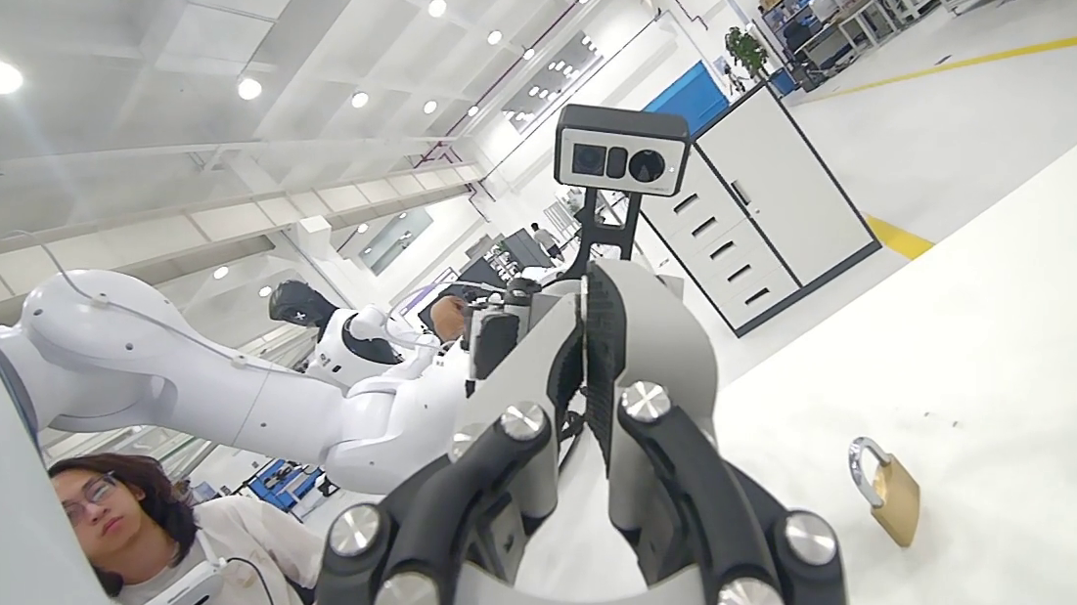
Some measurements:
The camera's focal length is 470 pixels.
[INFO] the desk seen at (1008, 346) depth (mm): 320
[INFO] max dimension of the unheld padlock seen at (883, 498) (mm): 65
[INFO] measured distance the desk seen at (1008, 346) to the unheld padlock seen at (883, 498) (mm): 161
